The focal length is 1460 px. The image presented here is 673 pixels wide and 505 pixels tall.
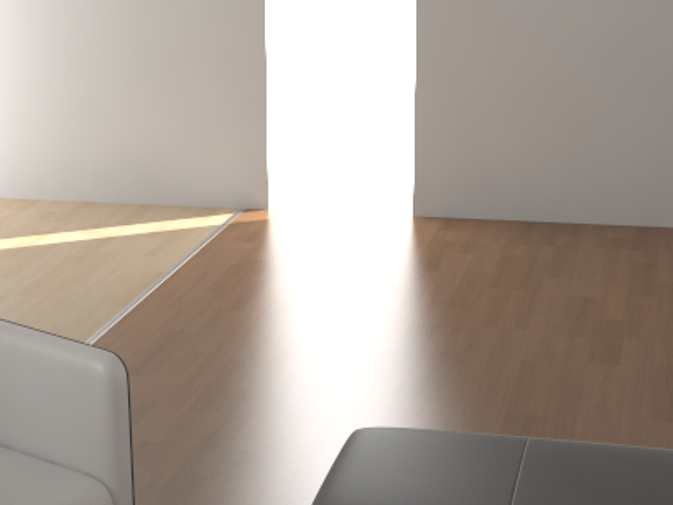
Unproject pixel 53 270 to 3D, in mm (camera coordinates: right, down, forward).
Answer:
(-1199, 76, 6110)

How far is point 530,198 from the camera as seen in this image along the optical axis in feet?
22.5

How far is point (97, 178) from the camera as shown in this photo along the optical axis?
7280 millimetres

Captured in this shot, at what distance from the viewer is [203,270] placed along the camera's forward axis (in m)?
6.11

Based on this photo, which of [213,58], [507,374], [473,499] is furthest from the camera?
[213,58]

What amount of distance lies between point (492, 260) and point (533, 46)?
107 centimetres

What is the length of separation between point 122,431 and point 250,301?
257 centimetres

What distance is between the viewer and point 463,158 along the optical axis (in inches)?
271

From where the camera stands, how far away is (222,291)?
19.1 feet

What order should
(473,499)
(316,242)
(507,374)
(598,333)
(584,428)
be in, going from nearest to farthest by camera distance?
(473,499)
(584,428)
(507,374)
(598,333)
(316,242)

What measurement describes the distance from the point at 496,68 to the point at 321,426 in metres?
2.76

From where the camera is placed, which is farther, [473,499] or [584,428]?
[584,428]

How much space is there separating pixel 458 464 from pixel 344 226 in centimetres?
355

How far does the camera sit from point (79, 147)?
286 inches

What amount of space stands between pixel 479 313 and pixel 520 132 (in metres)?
1.49

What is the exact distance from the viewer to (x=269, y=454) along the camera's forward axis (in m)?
4.24

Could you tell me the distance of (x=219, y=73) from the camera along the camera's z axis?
23.0 feet

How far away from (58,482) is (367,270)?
10.2ft

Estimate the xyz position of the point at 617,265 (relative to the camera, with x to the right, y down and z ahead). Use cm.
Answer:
(114, 6, 617)

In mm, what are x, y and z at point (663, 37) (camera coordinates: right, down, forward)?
(1394, -926, 6556)

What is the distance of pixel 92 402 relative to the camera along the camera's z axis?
10.2 feet

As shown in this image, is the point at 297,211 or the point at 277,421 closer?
the point at 277,421
